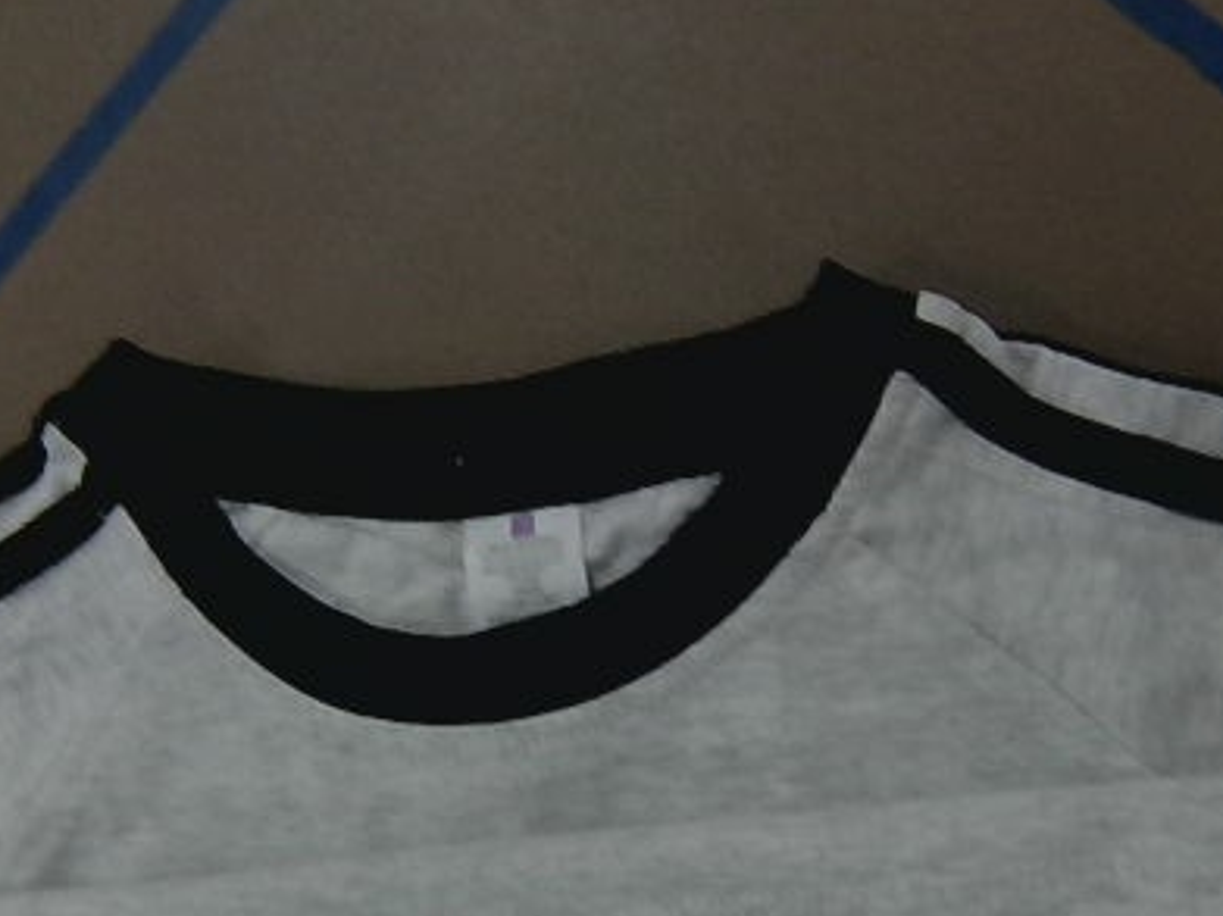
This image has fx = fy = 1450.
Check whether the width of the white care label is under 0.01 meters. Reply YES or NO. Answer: NO
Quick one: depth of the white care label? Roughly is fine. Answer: That's 0.31 meters.
